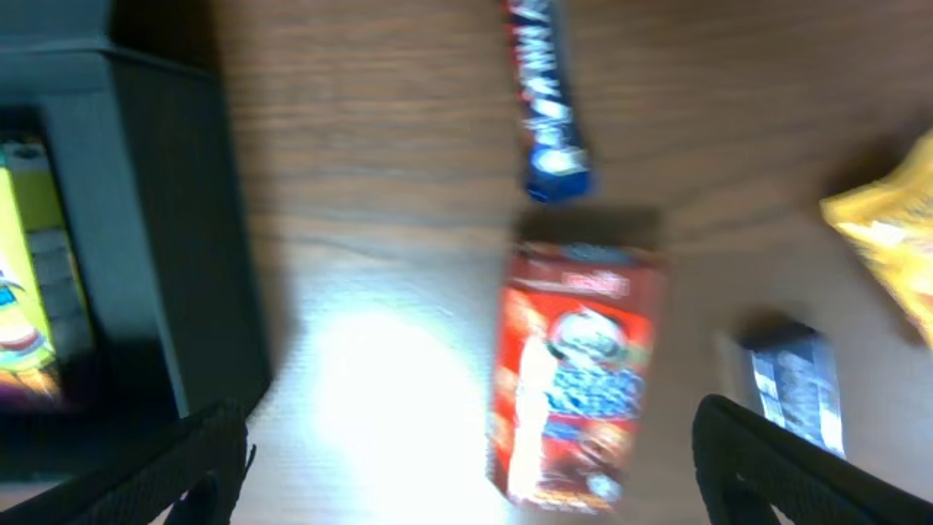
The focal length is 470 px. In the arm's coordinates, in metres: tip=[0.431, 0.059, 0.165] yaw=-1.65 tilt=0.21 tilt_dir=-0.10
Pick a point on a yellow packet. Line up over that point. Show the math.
Yellow packet: pixel (888, 239)
Where the gripper would land: (461, 255)
Error right in the image ~ 0.217 m
Error up in the image ~ 0.015 m
Image right, in the arm's axes = (cos(yaw), sin(yaw)) = (cos(-1.65), sin(-1.65)) = (-0.079, -0.997)
Image up, in the arm's axes = (-sin(yaw), cos(yaw)) = (0.997, -0.079)
Move = error right * image right + error up * image up = 0.217 * (-0.079, -0.997) + 0.015 * (0.997, -0.079) = (-0.002, -0.218) m
New position = tip + move = (0.431, 0.059) + (-0.002, -0.218) = (0.429, -0.159) m
Length of the move = sqrt((-0.002)**2 + (-0.218)**2) = 0.218 m
Lined up already (within 0.02 m)? 0.218 >= 0.02, so no
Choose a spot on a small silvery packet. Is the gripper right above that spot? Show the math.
Small silvery packet: pixel (793, 382)
Where the gripper would land: (461, 255)
Error right in the image ~ 0.183 m
Error up in the image ~ -0.065 m
Image right, in the arm's axes = (cos(yaw), sin(yaw)) = (cos(-1.65), sin(-1.65)) = (-0.079, -0.997)
Image up, in the arm's axes = (-sin(yaw), cos(yaw)) = (0.997, -0.079)
Move = error right * image right + error up * image up = 0.183 * (-0.079, -0.997) + (-0.065) * (0.997, -0.079) = (-0.079, -0.177) m
New position = tip + move = (0.431, 0.059) + (-0.079, -0.177) = (0.352, -0.118) m
Length of the move = sqrt((-0.079)**2 + (-0.177)**2) = 0.194 m
Lined up (within 0.02 m)? 0.194 >= 0.02, so no
